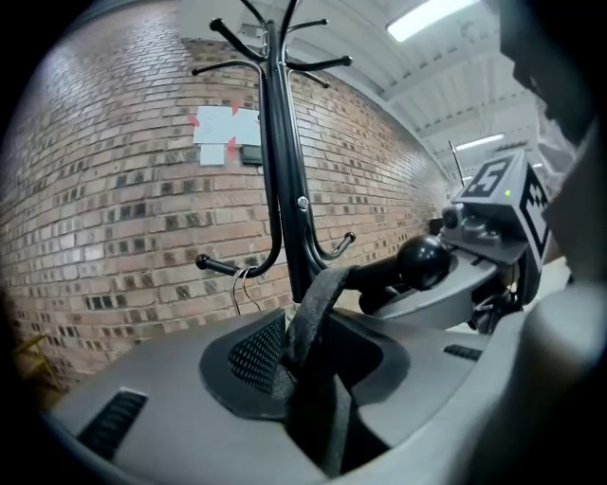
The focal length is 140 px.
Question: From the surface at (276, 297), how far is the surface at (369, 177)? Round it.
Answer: ~94 centimeters

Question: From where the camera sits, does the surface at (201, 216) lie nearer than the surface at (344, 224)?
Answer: Yep

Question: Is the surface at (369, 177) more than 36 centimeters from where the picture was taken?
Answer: Yep

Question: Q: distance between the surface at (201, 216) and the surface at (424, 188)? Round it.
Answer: ~247 centimeters

